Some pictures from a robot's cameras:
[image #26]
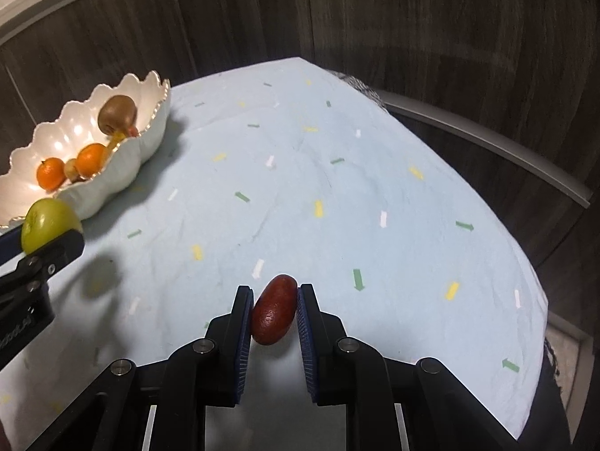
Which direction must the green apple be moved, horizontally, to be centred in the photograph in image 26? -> right
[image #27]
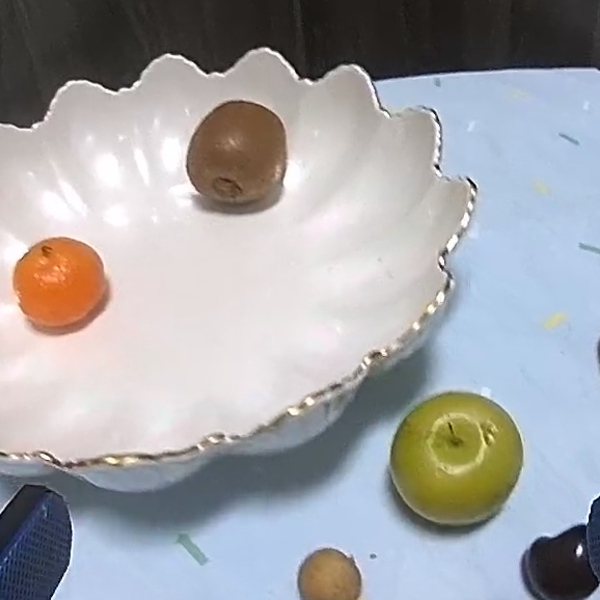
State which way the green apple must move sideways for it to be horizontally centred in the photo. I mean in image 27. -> left
